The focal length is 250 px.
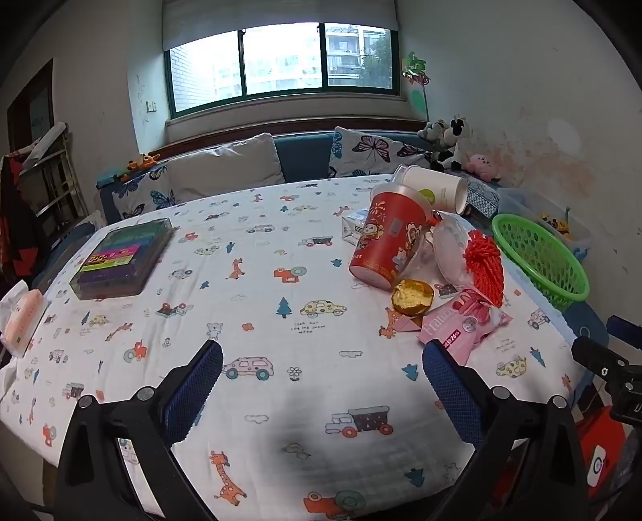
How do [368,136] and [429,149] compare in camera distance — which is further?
[429,149]

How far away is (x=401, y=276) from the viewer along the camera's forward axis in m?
0.291

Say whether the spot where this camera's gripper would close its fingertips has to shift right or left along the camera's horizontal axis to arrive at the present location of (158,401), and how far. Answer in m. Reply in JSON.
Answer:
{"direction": "left", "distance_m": 0.053}

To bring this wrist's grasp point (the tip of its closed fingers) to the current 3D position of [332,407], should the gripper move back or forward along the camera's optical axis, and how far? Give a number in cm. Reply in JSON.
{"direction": "forward", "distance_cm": 6.4}

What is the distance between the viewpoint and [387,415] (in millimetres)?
183

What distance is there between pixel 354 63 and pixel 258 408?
96.20 inches

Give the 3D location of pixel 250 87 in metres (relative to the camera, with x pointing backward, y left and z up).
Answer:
(-1.608, 0.594, 1.580)

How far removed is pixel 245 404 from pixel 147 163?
1.572 m

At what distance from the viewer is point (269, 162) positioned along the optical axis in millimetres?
1179

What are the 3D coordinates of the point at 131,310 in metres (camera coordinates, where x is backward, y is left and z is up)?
(-0.299, 0.294, -0.058)

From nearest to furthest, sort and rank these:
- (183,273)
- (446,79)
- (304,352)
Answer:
(304,352) < (183,273) < (446,79)

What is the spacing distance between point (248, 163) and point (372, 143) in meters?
0.671

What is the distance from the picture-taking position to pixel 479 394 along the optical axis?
0.205 feet

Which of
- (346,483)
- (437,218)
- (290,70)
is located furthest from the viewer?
(290,70)

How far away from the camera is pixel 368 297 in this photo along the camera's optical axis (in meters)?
0.300

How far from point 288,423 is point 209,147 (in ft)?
5.641

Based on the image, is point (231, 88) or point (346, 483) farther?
point (231, 88)

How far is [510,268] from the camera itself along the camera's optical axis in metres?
0.322

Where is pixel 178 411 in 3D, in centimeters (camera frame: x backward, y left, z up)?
(-6.4, 4.8, -4.7)

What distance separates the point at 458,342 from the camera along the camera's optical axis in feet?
0.665

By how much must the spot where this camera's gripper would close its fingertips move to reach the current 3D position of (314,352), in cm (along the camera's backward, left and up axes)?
(-11.2, 0.6, -4.7)

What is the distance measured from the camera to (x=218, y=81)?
4.948 ft

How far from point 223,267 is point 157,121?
189.8 cm

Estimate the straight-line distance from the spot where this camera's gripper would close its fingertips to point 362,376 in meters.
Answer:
0.115

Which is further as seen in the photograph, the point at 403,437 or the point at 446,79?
the point at 446,79

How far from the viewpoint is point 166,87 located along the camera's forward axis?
4.490 feet

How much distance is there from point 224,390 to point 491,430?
22.5 cm
